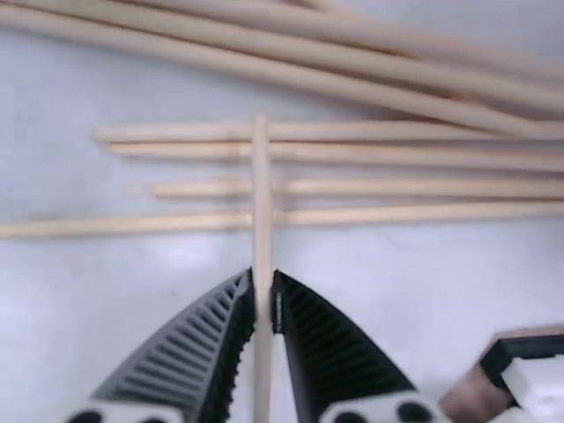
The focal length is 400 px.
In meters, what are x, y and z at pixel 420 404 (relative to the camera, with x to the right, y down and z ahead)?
(0.026, 0.037, 0.075)

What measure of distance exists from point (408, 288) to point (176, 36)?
10.7 centimetres

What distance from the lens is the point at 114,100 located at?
114mm

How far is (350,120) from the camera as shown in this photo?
114 mm

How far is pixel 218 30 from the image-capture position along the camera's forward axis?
0.105m

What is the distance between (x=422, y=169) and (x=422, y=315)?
5.4cm

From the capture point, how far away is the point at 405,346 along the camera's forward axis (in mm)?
147

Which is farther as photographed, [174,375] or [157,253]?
[157,253]

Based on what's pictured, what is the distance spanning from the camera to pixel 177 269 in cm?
13.6

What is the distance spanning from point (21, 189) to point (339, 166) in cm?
10.0

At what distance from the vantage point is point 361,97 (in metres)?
0.110

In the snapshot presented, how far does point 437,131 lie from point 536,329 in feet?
0.278

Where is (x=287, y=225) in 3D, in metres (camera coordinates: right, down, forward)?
(0.002, 0.005, 0.127)

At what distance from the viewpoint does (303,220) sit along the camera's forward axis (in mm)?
126

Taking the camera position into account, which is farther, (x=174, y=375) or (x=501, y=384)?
(x=501, y=384)

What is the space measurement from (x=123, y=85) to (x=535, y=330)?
15.9cm

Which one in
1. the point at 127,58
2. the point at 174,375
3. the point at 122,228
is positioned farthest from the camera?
the point at 122,228

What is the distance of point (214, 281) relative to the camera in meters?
0.137

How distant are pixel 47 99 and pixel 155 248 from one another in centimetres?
5.4

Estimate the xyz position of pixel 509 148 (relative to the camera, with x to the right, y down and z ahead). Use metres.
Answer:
(0.065, -0.018, 0.115)

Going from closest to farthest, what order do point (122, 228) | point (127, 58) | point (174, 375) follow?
point (174, 375)
point (127, 58)
point (122, 228)

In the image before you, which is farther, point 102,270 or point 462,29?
point 102,270

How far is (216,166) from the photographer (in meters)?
0.121
